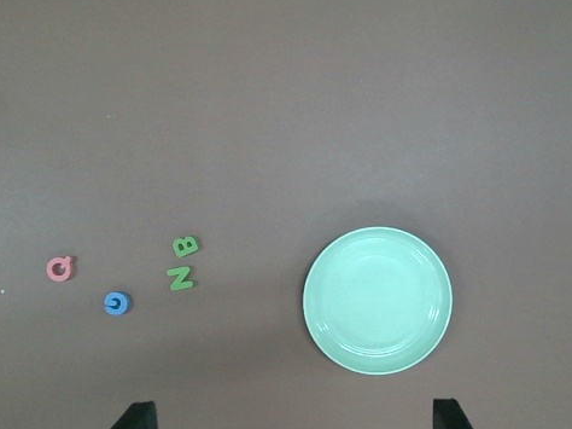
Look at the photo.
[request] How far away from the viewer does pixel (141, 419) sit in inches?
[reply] About 5.4 in.
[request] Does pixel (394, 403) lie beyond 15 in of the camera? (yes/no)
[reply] Yes.
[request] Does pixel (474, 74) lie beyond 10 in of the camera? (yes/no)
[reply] Yes.
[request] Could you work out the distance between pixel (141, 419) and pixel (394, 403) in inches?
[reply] About 22.3 in.
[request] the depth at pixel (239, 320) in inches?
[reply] About 25.4 in.
